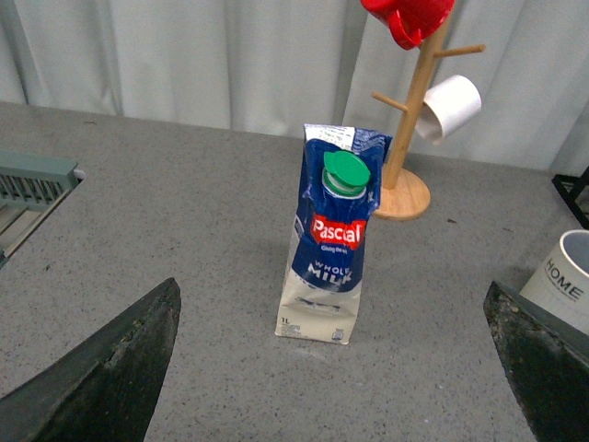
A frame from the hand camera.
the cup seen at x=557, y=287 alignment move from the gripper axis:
right: 24.9 centimeters / down: 16.4 centimeters
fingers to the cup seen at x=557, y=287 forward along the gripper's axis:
20.2 centimeters
